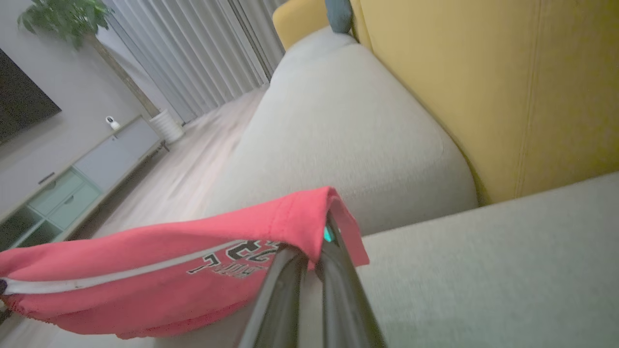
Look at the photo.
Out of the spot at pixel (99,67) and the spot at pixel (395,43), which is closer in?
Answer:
the spot at pixel (395,43)
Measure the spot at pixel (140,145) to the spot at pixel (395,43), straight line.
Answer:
2.70m
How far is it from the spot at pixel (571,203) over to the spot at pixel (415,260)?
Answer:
0.16m
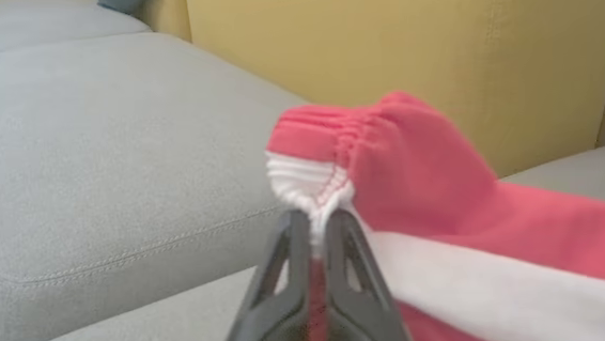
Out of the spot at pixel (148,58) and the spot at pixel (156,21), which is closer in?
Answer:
the spot at pixel (148,58)
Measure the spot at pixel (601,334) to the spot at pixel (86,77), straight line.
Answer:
1.05m
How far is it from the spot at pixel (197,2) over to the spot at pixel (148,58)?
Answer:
0.35m
